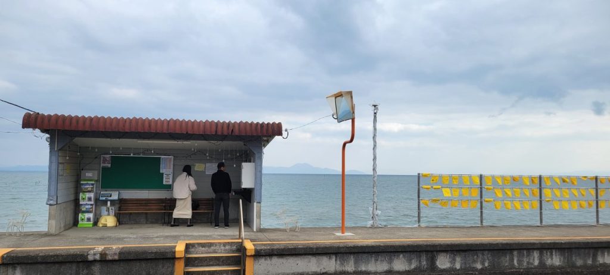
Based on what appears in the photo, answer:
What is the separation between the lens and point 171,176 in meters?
13.0

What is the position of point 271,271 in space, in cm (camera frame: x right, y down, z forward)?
(-60, 239, 820)

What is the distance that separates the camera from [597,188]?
13.9m

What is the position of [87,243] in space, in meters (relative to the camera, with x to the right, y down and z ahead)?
(-4.19, 2.05, 8.81)

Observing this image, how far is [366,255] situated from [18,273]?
590cm

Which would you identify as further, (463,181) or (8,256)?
(463,181)

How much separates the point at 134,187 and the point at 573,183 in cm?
1275

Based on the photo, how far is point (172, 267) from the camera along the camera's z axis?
7875mm

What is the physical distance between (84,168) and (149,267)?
5.92 m

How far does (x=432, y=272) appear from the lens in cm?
880

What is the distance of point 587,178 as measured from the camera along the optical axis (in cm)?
1379

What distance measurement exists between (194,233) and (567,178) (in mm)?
10953

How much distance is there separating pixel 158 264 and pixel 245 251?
4.88 feet

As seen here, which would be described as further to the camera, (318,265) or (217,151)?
(217,151)

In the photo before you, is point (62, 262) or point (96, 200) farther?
point (96, 200)

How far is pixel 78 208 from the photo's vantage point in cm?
1215

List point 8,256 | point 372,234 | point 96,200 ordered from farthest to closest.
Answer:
point 96,200 → point 372,234 → point 8,256

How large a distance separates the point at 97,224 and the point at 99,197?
0.75 meters

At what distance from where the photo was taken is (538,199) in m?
13.4

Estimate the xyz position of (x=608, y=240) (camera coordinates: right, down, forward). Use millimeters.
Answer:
(6489, 2210, 9789)

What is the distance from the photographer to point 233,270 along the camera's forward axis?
815 cm

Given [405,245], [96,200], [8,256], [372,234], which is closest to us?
[8,256]

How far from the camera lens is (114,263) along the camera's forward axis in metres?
7.67
